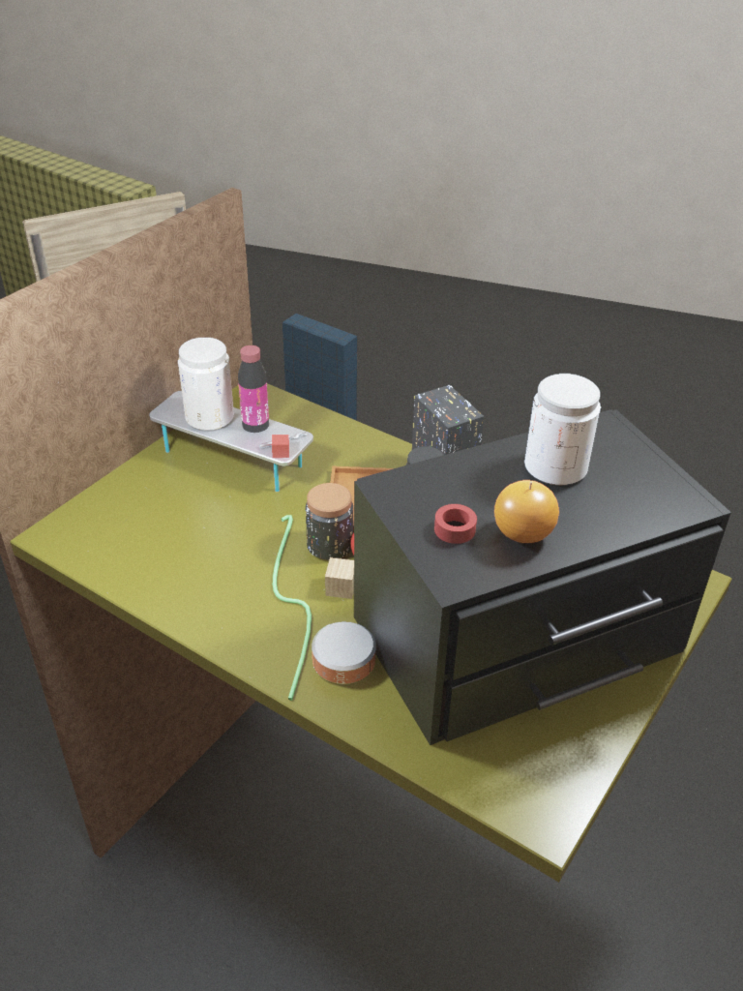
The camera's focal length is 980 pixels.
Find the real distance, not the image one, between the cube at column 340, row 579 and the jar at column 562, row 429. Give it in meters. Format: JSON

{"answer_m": 0.40}

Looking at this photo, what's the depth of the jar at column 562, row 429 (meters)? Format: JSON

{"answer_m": 1.15}

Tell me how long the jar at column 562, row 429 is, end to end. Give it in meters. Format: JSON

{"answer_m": 0.13}

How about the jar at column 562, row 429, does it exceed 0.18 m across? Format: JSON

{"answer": false}

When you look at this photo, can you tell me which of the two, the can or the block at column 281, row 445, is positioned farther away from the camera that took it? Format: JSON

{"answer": "block"}

